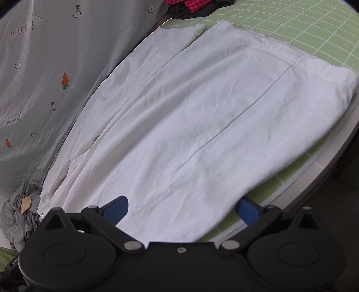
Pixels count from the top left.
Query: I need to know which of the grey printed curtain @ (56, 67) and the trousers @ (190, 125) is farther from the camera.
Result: The grey printed curtain is deeper.
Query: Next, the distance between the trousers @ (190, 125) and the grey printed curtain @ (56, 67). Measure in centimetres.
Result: About 58.4 centimetres, straight-line.
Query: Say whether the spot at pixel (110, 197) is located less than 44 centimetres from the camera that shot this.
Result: yep
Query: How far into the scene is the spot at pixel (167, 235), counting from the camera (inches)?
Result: Depth: 6.7 inches.
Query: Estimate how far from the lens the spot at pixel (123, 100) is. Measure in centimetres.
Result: Estimated at 34.6 centimetres.
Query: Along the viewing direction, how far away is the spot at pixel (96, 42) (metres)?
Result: The depth is 0.434 metres.
